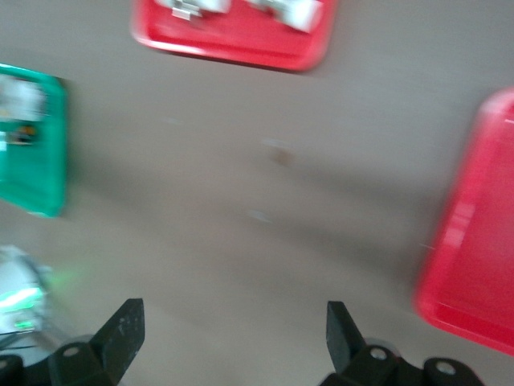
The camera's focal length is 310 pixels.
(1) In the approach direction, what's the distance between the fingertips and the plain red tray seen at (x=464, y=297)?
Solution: 26.6cm from the fingertips.
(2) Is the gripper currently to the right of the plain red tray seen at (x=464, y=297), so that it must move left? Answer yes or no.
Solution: No
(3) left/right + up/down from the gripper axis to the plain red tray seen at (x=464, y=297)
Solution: It's 31.1cm to the right and 12.1cm down in the gripper's frame.
